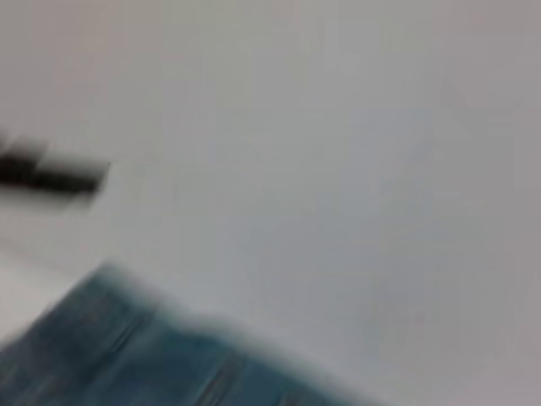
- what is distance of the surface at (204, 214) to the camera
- Approx. 18.0 in
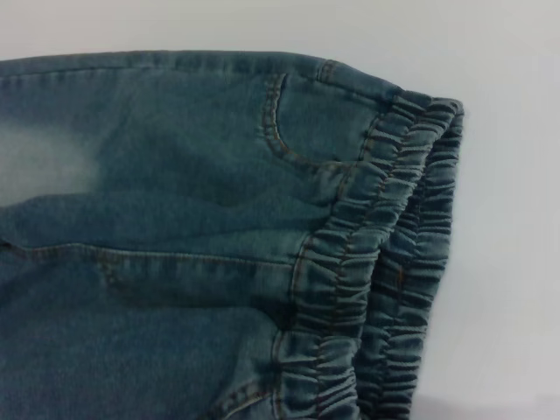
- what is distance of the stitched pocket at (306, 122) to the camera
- Approx. 14.1 in
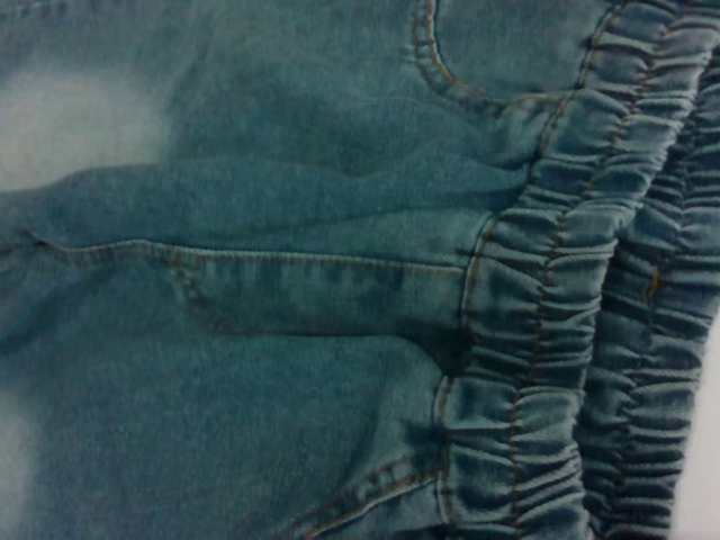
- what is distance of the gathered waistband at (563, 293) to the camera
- Approx. 8.6 in
